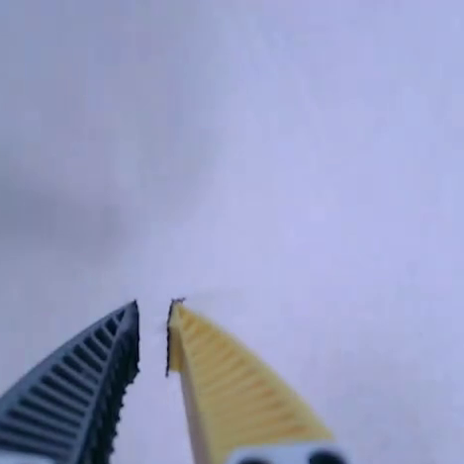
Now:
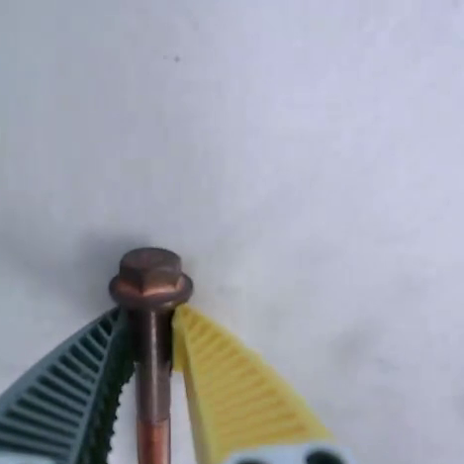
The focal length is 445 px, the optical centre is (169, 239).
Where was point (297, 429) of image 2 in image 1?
on the gripper
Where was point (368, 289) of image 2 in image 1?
out of view
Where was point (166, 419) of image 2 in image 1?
out of view
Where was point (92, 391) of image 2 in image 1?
on the gripper
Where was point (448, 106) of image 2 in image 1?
out of view
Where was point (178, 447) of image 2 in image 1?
out of view
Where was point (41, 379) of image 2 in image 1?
on the gripper
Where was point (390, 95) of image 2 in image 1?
out of view
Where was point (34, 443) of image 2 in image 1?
on the gripper
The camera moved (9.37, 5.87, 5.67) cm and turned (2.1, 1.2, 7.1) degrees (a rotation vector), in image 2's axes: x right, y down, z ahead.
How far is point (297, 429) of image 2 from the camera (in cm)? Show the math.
Same point in image 1: it moves with the camera, so can't triangulate
Depth by eye ≈ 8.3 cm
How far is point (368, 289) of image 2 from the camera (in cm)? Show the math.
Same point in image 1: out of view, so can't triangulate
Depth by eye ≈ 12.8 cm
